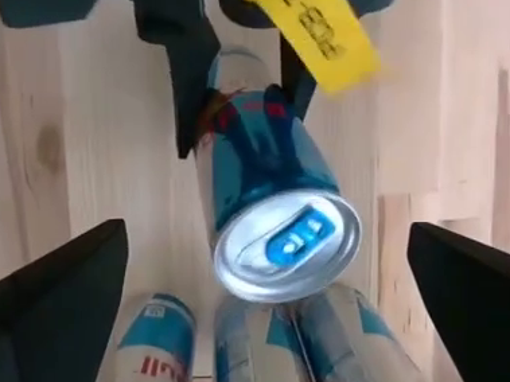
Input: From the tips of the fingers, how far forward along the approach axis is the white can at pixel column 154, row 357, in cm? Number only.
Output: 7.4
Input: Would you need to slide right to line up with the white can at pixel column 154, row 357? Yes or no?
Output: No.
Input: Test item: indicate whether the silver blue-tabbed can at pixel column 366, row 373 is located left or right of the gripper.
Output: right
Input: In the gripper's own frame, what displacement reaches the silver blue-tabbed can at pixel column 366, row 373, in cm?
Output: right: 5.0, down: 10.8 and forward: 6.0
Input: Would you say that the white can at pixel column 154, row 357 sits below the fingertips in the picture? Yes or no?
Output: Yes.
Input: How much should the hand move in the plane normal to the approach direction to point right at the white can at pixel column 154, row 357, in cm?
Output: left: 5.3 and down: 11.2
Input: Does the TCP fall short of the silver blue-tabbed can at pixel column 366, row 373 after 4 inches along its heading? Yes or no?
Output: No.
